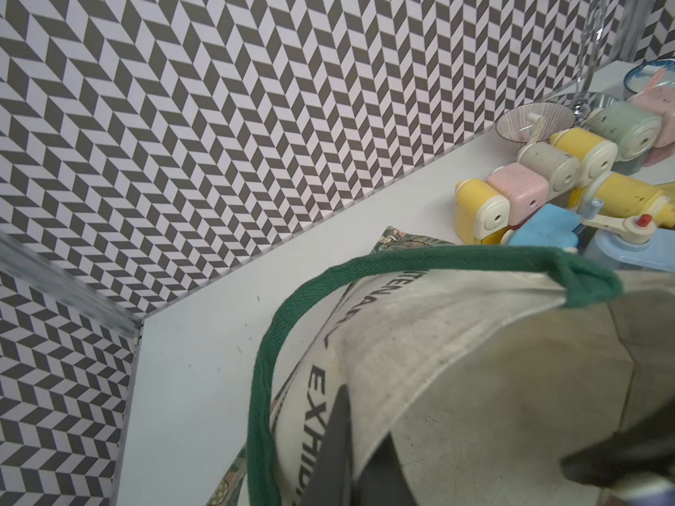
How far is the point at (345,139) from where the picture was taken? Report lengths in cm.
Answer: Around 56.3 cm.
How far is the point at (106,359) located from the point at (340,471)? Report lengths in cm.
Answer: Around 68.1 cm.
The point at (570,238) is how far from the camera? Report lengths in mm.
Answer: Around 354 mm.
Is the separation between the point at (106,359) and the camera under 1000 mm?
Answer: Yes.
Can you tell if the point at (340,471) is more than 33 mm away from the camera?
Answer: Yes.
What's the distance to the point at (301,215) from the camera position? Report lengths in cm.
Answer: Around 62.0 cm.
